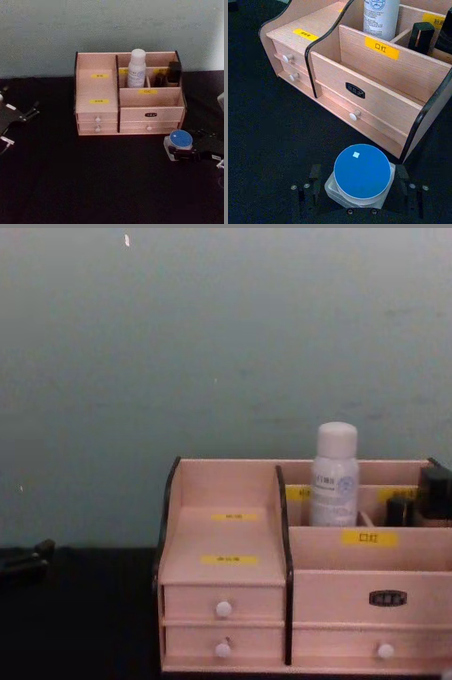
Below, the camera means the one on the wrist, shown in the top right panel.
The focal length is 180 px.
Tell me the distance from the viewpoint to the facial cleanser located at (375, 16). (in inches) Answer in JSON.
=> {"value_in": 8.8}
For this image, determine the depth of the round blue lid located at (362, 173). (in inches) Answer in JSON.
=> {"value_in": 6.5}
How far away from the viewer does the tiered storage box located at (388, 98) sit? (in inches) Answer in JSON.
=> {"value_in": 7.4}
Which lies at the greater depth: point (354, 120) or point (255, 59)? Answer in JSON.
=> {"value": "point (255, 59)"}
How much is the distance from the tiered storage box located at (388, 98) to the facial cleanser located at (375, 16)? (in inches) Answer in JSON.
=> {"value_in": 4.3}
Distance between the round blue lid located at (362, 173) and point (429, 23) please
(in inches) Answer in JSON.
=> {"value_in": 7.2}
